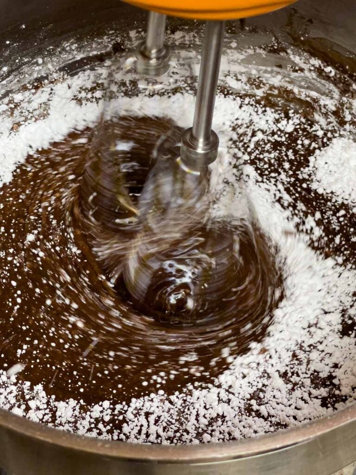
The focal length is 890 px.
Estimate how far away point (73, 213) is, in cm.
45.7
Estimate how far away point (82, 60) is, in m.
0.516
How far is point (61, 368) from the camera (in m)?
0.401
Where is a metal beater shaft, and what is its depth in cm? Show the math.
Position in the image: (204, 103)
Edges: (196, 169), (216, 22)
Size in pixels = √((216 - 196)² + (169 - 22)²) = 148 px
Actual size ≈ 6.5 cm
Distance = focal length · actual size / size in pixels = 890 · 6.5 / 148 = 39.1 cm
